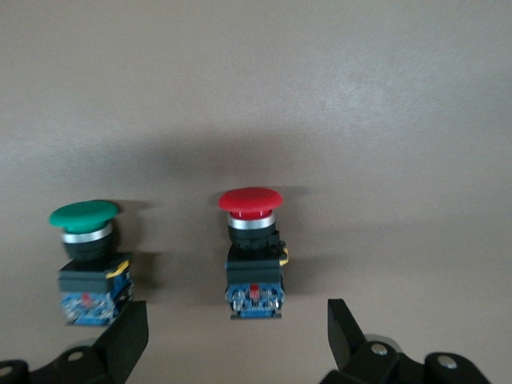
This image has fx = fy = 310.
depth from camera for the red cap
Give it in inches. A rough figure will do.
around 7 in
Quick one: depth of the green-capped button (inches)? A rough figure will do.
around 8 in
